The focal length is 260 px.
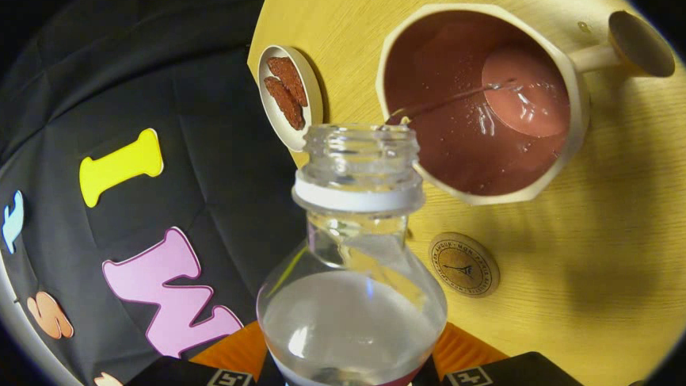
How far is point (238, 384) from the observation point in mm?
58

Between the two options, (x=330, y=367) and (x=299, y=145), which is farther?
(x=299, y=145)

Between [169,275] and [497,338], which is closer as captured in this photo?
[497,338]

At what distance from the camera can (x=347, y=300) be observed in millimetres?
69

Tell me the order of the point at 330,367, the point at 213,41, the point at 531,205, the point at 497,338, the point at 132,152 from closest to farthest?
the point at 330,367 < the point at 531,205 < the point at 497,338 < the point at 132,152 < the point at 213,41

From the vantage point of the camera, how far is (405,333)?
0.067 meters

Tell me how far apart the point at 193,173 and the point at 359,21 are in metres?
0.577

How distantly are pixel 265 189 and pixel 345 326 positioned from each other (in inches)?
24.57

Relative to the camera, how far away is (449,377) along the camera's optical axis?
0.060 meters

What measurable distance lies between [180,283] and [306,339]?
2.091 ft

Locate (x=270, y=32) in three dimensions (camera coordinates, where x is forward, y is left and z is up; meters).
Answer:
(0.397, 0.143, 0.362)

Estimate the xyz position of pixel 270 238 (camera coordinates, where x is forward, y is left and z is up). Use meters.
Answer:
(0.626, 0.183, -0.128)

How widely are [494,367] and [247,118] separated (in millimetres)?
780

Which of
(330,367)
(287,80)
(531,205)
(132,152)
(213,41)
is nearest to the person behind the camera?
(330,367)

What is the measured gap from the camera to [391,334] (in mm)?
66

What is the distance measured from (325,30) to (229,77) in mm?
579

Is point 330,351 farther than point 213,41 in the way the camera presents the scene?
No

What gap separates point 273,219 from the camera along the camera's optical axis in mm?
641

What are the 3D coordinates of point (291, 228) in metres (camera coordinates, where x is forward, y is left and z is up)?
(0.649, 0.131, -0.103)

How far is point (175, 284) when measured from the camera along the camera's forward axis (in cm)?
51.5

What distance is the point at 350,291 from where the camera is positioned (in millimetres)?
71

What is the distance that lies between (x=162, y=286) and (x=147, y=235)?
154mm

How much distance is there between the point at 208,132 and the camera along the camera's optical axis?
2.108 ft
